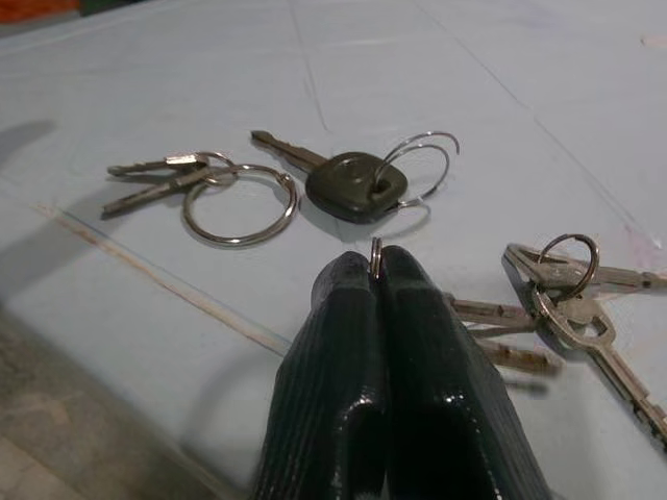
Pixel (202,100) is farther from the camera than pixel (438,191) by 0.049m.
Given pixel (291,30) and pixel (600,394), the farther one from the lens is pixel (291,30).
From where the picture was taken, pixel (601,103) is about 0.219m away.
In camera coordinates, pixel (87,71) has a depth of 0.229m.
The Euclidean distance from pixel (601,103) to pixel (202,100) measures 0.206m.
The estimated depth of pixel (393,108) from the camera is 0.208m.
